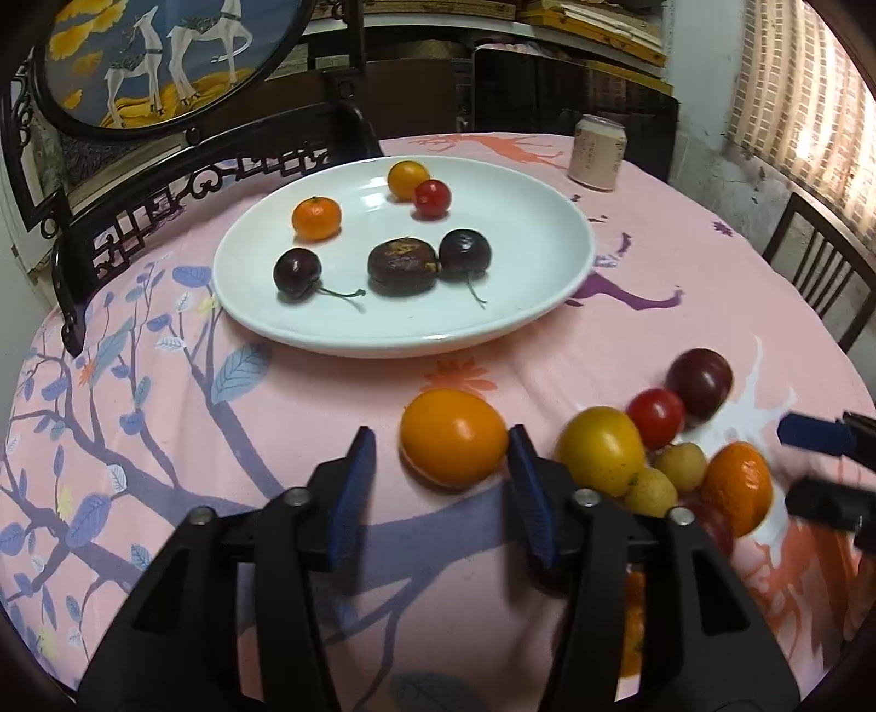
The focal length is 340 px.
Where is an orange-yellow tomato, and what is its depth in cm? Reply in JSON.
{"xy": [453, 437], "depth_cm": 10.8}
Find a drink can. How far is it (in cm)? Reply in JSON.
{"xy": [595, 159], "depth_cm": 32.2}
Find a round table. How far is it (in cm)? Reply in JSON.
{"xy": [684, 263], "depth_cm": 24.4}
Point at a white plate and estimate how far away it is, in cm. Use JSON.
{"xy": [525, 318], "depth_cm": 13.7}
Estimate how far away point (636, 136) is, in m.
1.25
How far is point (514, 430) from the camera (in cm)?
11.5
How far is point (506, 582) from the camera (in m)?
0.10
